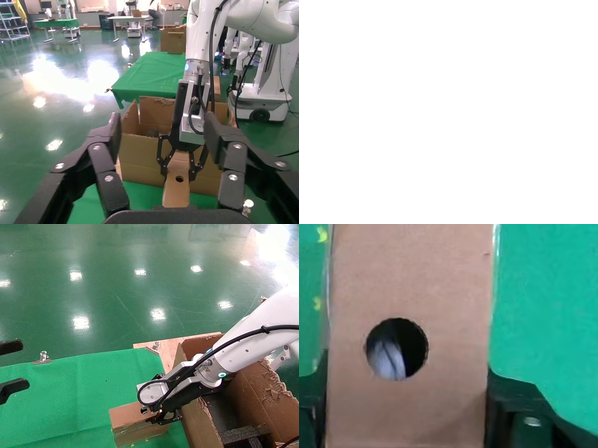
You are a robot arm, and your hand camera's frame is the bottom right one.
camera to the spot at pixel [554, 345] distance pls From where the picture was taken, the spot at pixel [554, 345] is about 48.8 centimetres away.
How far is the spot at pixel [517, 240] from me, looking through this camera? Along the camera's viewing axis, the spot at pixel [517, 240] is 48.8 centimetres out.
In the actual world, the spot at pixel [517, 240] is how far from the spot at pixel [595, 235]? The distance from the spot at pixel [517, 240] to the spot at pixel [595, 235] is 8.9 centimetres.
How much distance separates the camera from the spot at pixel [562, 377]? The estimated depth of the spot at pixel [562, 377] from the camera is 48.8 centimetres.
The spot at pixel [522, 337]: more than 20 centimetres from the lens or not? Answer yes or no. yes
Can you tell if the spot at pixel [506, 247] is more than 100 centimetres away from the camera? Answer yes or no. no
